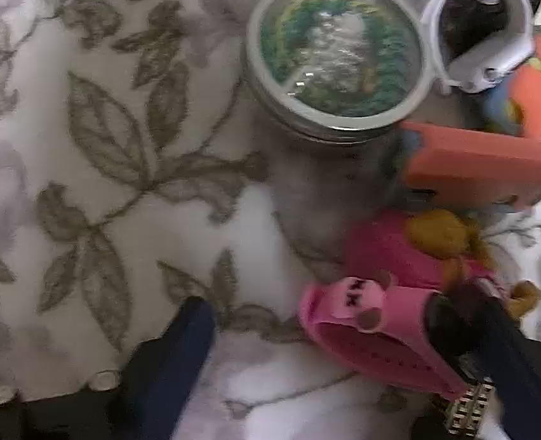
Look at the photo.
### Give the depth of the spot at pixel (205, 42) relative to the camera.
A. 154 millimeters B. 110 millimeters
A.

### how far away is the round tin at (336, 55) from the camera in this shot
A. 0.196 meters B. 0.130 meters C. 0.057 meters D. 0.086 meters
B.

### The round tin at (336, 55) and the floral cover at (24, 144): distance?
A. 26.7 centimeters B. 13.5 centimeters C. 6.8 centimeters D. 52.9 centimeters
B.

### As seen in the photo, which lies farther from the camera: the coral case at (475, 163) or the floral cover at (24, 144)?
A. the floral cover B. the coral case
A.

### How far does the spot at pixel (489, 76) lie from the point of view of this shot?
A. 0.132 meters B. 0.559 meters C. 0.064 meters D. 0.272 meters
A.

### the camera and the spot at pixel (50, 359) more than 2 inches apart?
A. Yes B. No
A.

